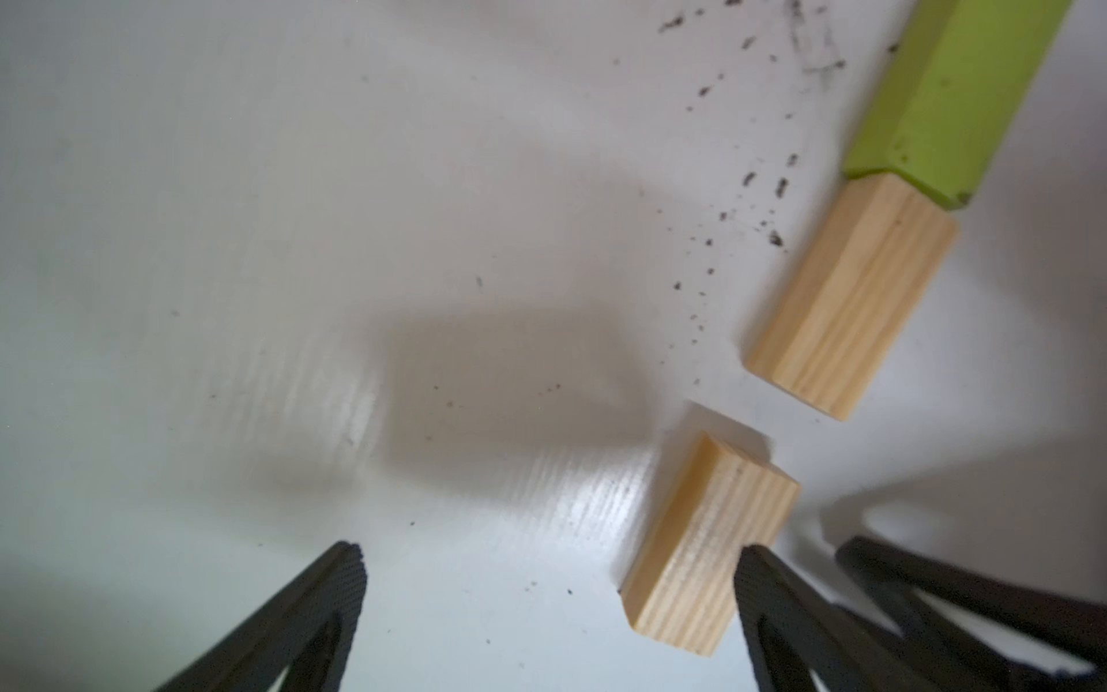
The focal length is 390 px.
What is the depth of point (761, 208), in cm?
11.1
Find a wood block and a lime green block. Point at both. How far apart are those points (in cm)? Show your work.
Wood block: pixel (728, 510), depth ≈ 11.4 cm
Lime green block: pixel (974, 46), depth ≈ 9.5 cm
Difference across the image ≈ 12.7 cm
Depth difference = 11.4 - 9.5 = 1.9 cm
Distance = √(difference across the image² + depth difference²) = √(12.7² + 1.9²) = 12.8 cm
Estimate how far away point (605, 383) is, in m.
0.12
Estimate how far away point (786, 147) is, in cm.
10.8
